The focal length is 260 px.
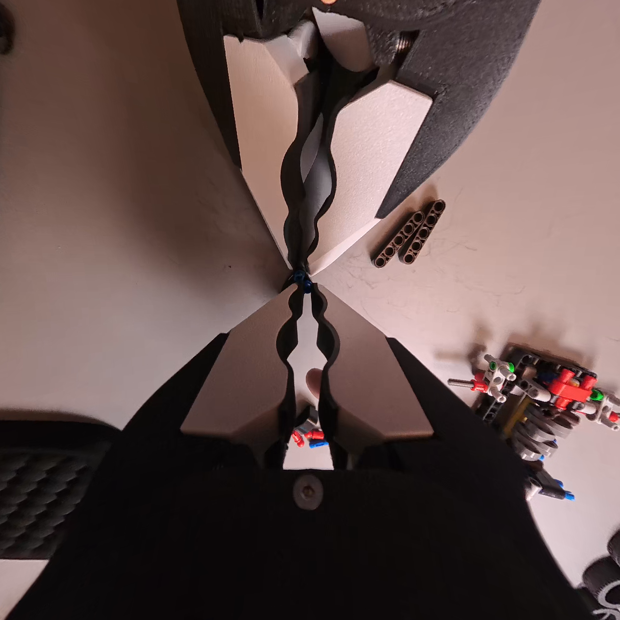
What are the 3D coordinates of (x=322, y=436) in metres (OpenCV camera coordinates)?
(0.010, 0.096, 0.198)

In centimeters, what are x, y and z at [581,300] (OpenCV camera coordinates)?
(17.7, -0.6, 17.0)

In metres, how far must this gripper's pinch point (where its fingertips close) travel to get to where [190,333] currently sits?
0.092

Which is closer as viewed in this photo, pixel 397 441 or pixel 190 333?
pixel 397 441

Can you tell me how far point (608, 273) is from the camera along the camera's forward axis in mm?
165

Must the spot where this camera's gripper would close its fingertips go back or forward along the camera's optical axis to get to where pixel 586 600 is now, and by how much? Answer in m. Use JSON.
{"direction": "forward", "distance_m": 0.093}

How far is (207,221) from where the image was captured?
157 millimetres

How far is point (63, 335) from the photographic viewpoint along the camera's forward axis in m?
0.179

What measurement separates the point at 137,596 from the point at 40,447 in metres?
0.228

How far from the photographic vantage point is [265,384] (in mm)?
76

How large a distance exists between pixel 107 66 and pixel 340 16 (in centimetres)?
13.3

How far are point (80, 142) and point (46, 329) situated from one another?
0.403 feet

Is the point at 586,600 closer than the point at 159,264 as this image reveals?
No

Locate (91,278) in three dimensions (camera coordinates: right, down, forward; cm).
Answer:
(-14.1, -2.0, 16.8)

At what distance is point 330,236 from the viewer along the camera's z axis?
0.118 metres

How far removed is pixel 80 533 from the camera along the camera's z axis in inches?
1.85

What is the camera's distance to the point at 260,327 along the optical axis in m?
0.099

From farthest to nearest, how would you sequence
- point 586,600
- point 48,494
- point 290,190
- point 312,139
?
point 586,600 → point 48,494 → point 312,139 → point 290,190

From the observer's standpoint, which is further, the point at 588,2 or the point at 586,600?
the point at 586,600

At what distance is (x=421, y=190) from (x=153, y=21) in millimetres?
163

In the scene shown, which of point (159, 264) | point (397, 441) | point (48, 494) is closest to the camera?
point (397, 441)

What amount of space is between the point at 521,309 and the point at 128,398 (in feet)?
0.930

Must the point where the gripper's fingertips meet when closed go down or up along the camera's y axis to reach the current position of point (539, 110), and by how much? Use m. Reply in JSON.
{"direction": "up", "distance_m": 0.093}

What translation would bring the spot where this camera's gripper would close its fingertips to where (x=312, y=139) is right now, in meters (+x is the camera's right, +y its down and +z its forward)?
(0.001, -0.078, -0.012)

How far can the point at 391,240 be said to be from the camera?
153 mm

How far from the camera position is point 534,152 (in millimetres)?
145

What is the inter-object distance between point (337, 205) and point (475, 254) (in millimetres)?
108
